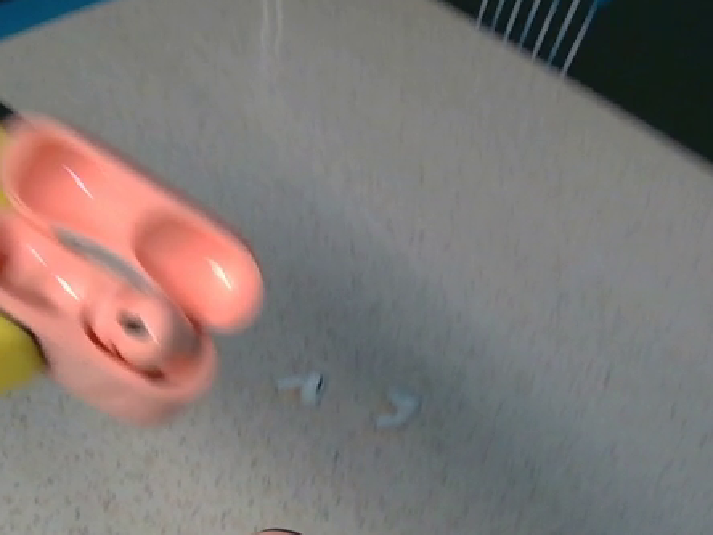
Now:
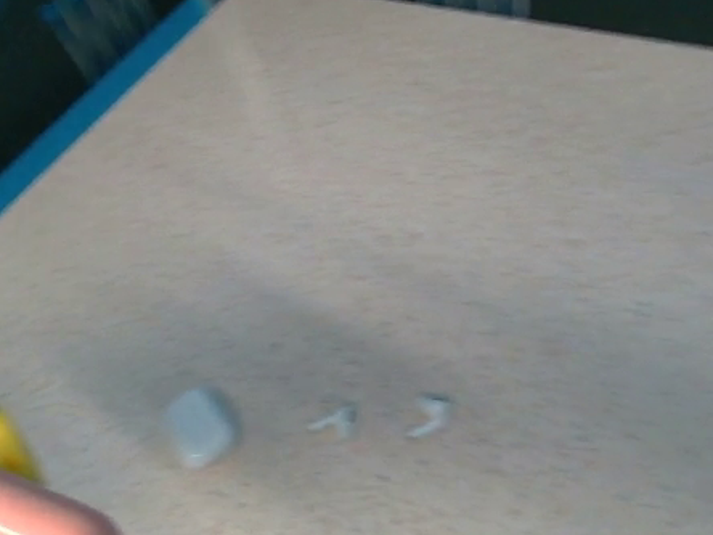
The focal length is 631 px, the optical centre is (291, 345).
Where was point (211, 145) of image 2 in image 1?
[235, 70]
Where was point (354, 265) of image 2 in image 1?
[354, 242]
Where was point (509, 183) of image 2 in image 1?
[518, 220]
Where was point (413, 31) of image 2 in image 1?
[462, 45]
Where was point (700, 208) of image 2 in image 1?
[675, 303]
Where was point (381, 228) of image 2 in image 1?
[389, 217]
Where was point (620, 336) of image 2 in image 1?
[583, 392]
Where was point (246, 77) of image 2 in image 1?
[288, 19]
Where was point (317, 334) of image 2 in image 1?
[302, 296]
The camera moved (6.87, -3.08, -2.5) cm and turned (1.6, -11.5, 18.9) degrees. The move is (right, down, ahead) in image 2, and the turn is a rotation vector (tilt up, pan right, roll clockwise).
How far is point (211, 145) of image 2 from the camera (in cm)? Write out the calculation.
Same point in image 1: (235, 70)
Lens distortion: small
Corrected for the turn = (235, 70) rotated by (-1.6, 11.5, -18.9) degrees = (278, 105)
Disparity in x = 278 - 211 = 67 px
Pixels from centre = 278 - 291 = -13 px
Depth = (focal length * move right - pixels from centre * move ahead) / disparity = (631 * 6.87 - (-13) * (-2.5)) / 67 = (4334.97 - 32.5) / 67 = 4302.47 / 67 = 64.2 cm
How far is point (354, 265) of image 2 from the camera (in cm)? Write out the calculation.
Same point in image 1: (354, 242)
Lens distortion: small
Corrected for the turn = (354, 242) rotated by (-1.6, 11.5, -18.9) degrees = (448, 220)
Disparity in x = 448 - 354 = 94 px
Pixels from centre = 448 - 291 = 157 px
Depth = (focal length * move right - pixels from centre * move ahead) / disparity = (631 * 6.87 - 157 * (-2.5)) / 94 = (4334.97 - (-392.5)) / 94 = 4727.47 / 94 = 50.3 cm
